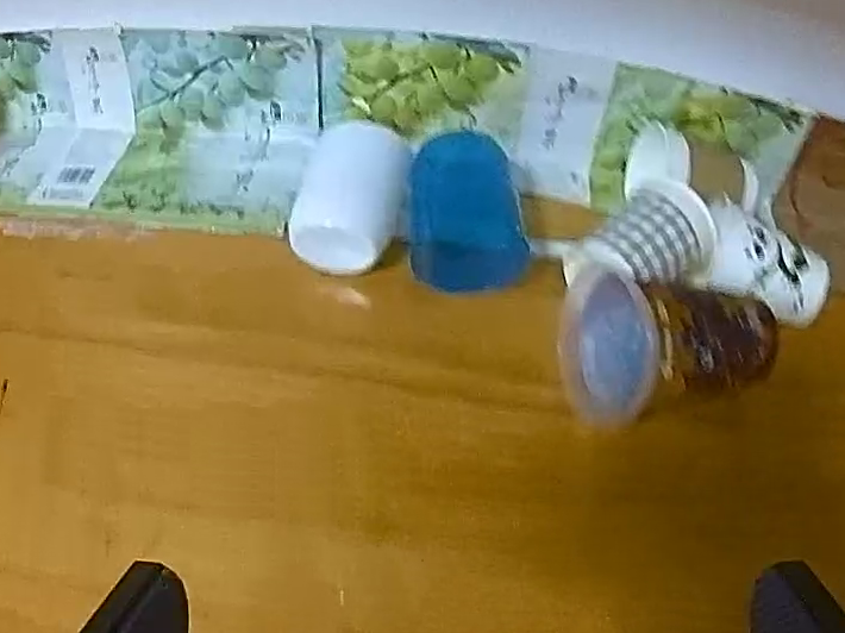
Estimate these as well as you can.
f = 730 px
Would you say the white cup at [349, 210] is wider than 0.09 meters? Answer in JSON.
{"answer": false}

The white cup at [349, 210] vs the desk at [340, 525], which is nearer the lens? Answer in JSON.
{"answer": "desk"}

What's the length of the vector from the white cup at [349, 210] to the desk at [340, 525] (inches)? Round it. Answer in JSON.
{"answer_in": 7}

